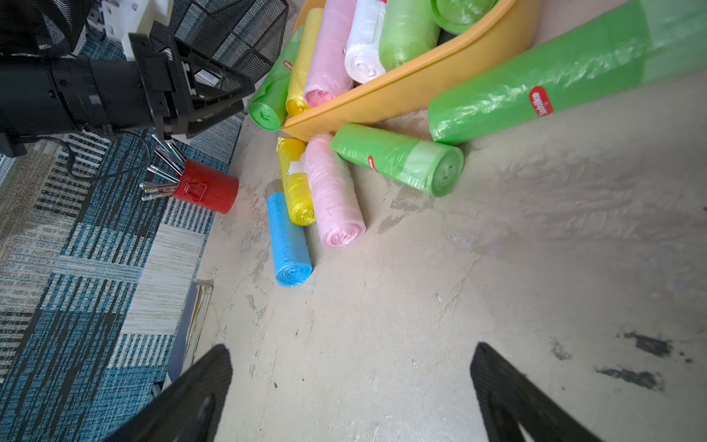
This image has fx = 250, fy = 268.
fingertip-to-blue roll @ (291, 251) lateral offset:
7.5cm to the left
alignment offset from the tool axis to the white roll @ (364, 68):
1.4cm to the right, 10.3cm up
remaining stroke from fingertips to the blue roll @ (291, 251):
20.1cm
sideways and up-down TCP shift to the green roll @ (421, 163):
5.8cm to the right, 3.4cm up
